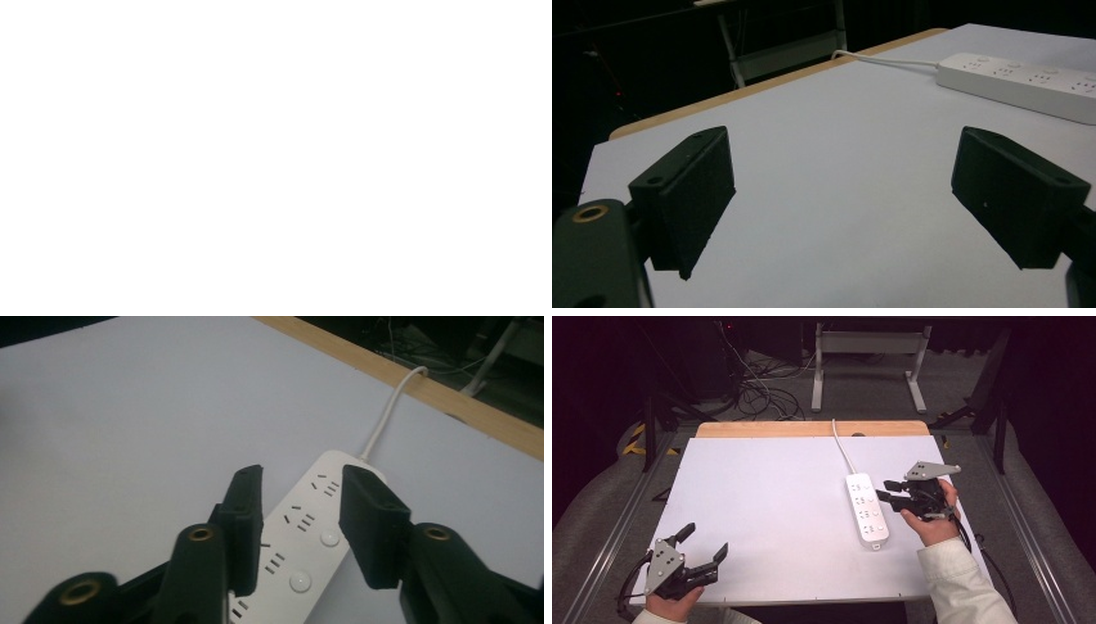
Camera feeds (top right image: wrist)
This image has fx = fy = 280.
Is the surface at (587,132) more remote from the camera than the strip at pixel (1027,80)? yes
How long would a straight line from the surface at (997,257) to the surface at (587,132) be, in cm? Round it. 202 cm
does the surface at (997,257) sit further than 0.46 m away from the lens no
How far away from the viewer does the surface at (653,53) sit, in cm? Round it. 163 cm
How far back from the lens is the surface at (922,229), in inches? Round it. 9 in
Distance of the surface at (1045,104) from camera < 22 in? yes
